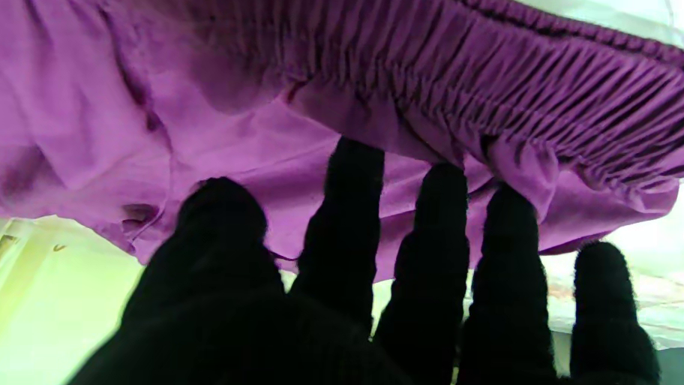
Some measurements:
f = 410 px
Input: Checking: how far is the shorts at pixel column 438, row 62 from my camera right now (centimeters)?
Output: 9.0 centimeters
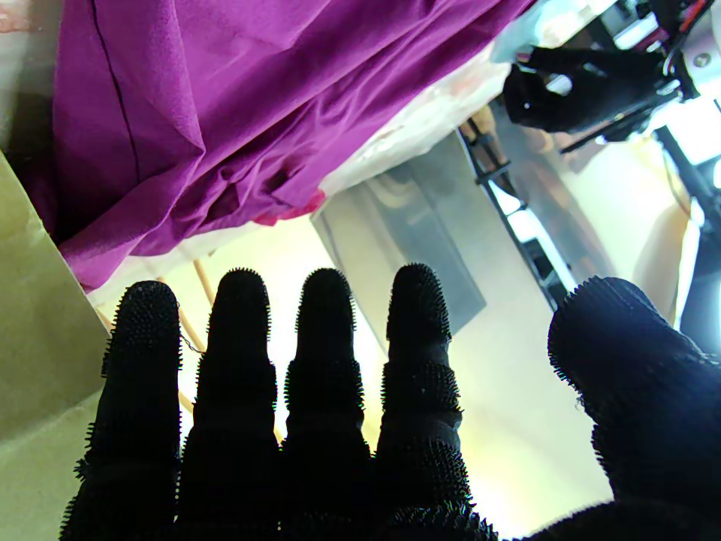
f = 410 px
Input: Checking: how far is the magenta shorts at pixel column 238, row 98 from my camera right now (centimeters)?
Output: 23.3 centimeters
